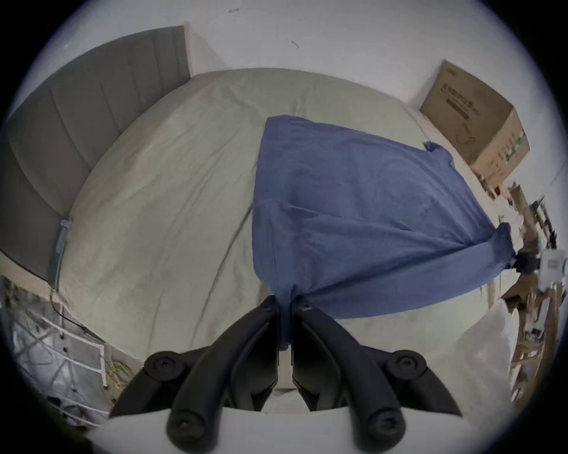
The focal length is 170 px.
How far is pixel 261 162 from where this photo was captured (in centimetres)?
25.0

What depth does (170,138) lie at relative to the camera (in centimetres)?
28.0

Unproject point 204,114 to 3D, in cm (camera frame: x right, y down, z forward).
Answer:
(-19.8, -28.4, 32.9)

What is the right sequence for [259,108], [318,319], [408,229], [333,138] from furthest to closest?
[259,108]
[333,138]
[408,229]
[318,319]

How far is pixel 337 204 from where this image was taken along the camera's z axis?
215 mm

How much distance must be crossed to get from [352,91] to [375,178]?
61.9 centimetres

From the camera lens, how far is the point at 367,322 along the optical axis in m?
0.16

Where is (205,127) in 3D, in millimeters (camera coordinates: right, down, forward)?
(-171, -219, 299)

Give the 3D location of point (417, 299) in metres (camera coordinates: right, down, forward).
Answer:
(0.175, 0.094, 0.163)

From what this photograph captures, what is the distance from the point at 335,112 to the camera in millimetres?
383

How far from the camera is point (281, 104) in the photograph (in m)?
0.37

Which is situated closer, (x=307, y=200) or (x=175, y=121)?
(x=307, y=200)

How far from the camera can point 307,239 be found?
0.617ft

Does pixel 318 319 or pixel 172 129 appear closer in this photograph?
pixel 318 319

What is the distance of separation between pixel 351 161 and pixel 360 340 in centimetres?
26.7

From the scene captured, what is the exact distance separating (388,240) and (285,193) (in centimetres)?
15.0

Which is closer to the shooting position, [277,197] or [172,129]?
[277,197]

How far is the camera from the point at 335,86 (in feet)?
1.78

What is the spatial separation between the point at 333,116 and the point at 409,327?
1.555 feet

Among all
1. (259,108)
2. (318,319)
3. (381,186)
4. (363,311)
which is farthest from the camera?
(259,108)

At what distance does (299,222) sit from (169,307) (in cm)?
18.2

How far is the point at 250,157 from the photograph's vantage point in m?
0.26

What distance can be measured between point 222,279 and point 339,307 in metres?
0.13
